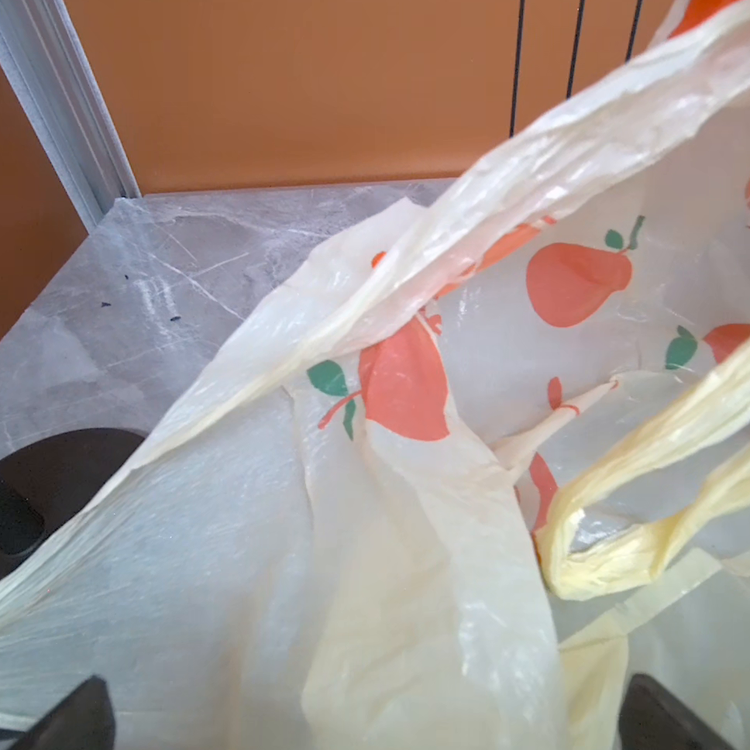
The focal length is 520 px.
the black stand @ (12, 509) horizontal side vs hand:
left
remaining TCP advance to the black stand @ (12, 509):
0.09 m
